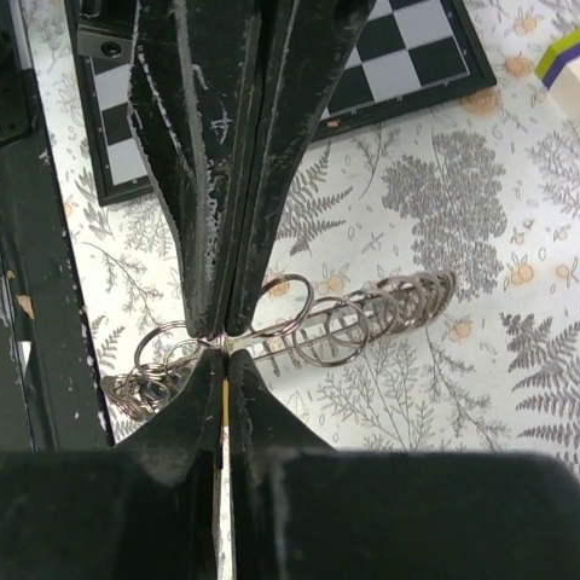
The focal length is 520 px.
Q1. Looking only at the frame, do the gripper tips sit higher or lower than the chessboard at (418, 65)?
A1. lower

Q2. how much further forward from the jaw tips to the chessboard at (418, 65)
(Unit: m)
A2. 0.306 m

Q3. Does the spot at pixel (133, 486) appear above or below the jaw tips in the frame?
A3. below

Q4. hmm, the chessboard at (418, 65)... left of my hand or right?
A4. right

